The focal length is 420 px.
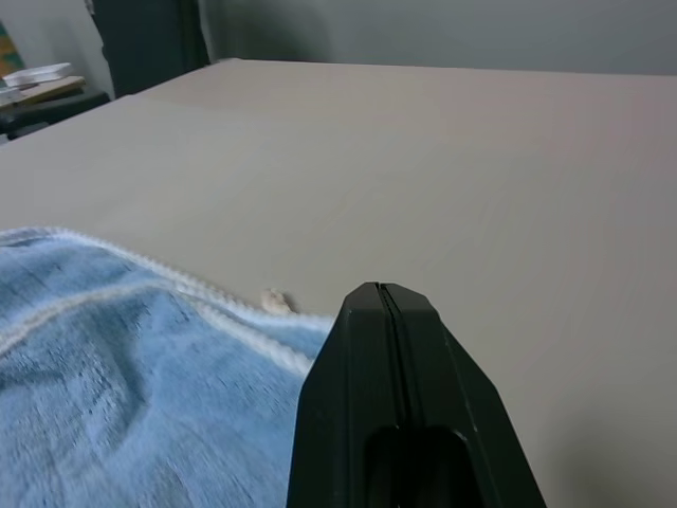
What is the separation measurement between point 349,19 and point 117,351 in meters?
0.876

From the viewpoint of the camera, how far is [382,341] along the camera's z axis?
6.9 centimetres

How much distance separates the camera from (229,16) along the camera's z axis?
2.982 ft

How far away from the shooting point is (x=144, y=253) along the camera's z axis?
10.71 inches

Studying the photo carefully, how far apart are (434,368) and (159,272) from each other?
0.193 m

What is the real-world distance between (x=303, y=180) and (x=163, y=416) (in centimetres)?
21.1

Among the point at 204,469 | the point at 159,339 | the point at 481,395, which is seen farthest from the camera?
the point at 159,339

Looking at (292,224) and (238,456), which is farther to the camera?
(292,224)

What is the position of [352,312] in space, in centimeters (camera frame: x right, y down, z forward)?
(0.4, 1.0, 7.6)

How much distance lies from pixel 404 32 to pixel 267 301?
0.816 m

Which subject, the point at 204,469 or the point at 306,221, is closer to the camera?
the point at 204,469

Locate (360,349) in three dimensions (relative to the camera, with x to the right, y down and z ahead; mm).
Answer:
(4, 15, 68)

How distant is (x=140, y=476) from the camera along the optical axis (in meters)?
0.124

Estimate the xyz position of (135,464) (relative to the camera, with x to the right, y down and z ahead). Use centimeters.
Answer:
(-6.1, 6.5, 12.8)

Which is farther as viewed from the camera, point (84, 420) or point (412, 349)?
point (84, 420)

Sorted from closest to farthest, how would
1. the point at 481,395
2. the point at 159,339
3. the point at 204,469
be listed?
the point at 481,395 → the point at 204,469 → the point at 159,339

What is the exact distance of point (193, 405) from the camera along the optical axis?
14.0 centimetres

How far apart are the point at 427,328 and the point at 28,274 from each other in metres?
0.243

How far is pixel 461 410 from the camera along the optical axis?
0.061 meters

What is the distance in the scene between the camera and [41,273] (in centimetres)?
22.8

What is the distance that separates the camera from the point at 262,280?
0.730 ft

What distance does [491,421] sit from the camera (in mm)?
61

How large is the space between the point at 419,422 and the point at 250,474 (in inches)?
3.15
